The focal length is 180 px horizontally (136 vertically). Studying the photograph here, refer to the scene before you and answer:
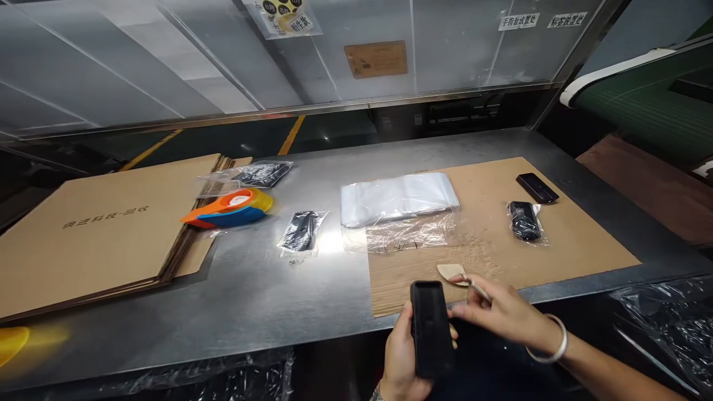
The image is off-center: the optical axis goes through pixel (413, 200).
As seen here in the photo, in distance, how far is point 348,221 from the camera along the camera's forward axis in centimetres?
44.6

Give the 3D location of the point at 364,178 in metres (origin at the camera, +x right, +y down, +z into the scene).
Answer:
(-0.160, -0.093, 0.572)

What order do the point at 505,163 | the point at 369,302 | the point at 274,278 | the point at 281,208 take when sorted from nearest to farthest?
the point at 369,302, the point at 274,278, the point at 281,208, the point at 505,163

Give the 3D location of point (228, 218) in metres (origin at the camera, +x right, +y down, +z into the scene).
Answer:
(-0.489, 0.064, 0.466)

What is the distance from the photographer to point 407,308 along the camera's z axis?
247 mm

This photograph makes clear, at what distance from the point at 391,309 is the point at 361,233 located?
0.692 feet

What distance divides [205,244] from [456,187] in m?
0.692

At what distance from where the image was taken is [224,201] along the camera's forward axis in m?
0.479

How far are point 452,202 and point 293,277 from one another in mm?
425

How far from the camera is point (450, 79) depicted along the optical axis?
50.0 cm

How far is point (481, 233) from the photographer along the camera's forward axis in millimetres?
419

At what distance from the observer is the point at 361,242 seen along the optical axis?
1.385ft

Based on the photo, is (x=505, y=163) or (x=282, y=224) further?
(x=505, y=163)

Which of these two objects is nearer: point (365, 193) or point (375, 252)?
point (375, 252)

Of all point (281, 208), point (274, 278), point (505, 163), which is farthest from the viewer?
point (505, 163)

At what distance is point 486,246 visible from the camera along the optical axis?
40.0cm

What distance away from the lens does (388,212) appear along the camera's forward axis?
440 mm

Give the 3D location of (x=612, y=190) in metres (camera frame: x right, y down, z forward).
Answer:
(0.564, -0.036, 0.502)

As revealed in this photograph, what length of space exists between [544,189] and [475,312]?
17.71 inches

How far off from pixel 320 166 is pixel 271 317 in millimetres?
544

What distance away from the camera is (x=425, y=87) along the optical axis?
0.510 m

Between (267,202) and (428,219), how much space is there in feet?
1.557

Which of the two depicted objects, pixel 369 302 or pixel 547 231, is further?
pixel 547 231
